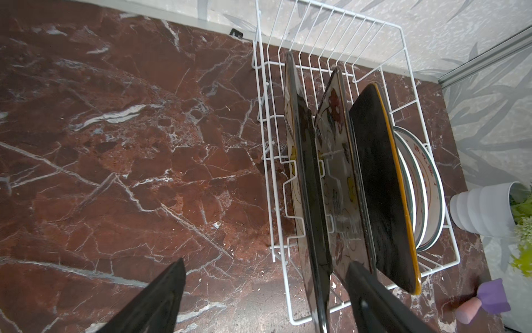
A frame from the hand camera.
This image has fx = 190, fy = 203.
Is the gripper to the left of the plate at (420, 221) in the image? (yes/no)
yes

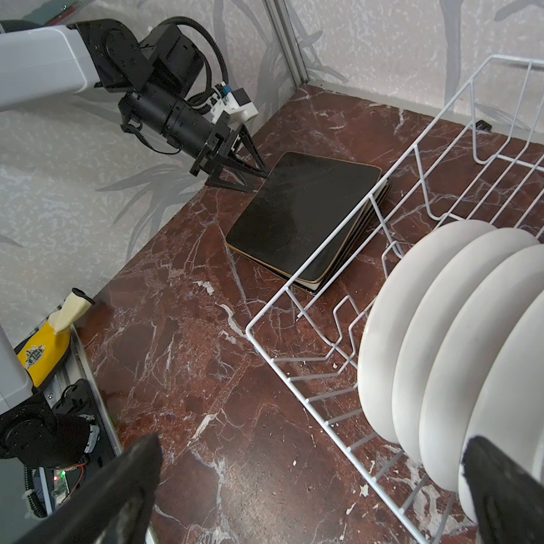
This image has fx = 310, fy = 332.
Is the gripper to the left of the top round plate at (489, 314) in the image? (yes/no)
yes

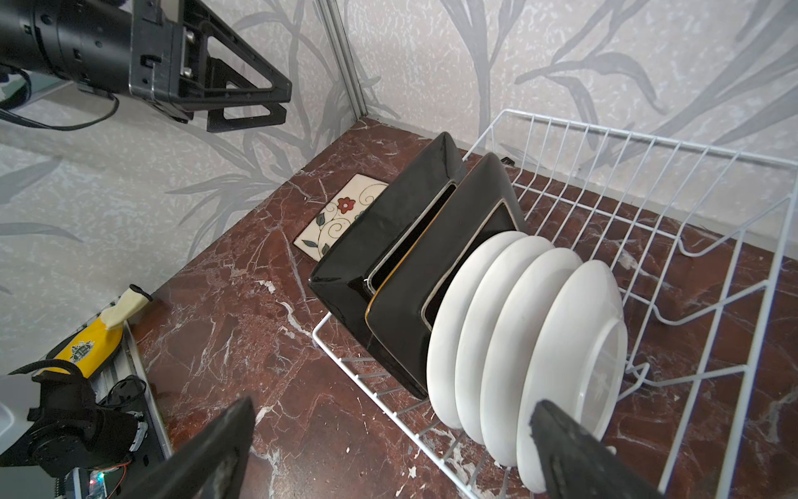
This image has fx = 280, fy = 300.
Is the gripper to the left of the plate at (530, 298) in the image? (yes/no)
yes

